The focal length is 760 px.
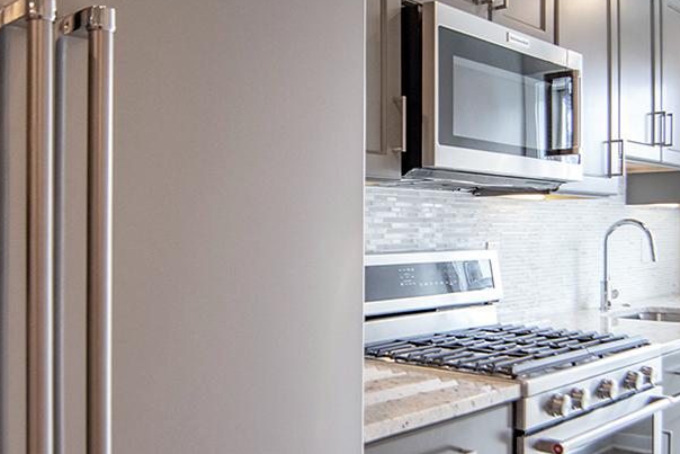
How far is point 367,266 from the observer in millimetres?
2174

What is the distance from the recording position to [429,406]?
4.94 ft

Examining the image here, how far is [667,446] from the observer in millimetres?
2313

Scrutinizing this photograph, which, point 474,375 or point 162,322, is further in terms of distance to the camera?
point 474,375

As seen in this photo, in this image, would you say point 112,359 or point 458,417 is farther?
point 458,417

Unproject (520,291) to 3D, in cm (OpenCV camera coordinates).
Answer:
(72, 26, 298)

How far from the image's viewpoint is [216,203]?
40.6 inches

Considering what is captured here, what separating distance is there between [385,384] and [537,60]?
3.98 feet

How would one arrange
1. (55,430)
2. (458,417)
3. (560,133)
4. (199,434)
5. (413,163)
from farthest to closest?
(560,133)
(413,163)
(458,417)
(199,434)
(55,430)

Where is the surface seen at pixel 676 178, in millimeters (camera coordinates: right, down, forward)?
(1637, -228, 3647)

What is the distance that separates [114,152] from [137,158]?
0.03 meters

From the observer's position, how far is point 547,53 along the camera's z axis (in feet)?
7.90

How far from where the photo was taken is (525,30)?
8.01ft

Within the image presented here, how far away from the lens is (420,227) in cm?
249

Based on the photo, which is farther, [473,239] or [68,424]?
[473,239]

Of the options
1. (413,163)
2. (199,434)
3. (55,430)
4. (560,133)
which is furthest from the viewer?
(560,133)

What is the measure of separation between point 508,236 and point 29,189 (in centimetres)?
230

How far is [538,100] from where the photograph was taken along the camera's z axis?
241cm

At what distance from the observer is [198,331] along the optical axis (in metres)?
1.00

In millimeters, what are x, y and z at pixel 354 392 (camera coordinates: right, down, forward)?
(24, 272, 1218)

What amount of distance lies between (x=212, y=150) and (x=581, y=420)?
4.33ft

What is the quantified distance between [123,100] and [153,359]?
318mm

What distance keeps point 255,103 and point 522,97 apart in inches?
56.7
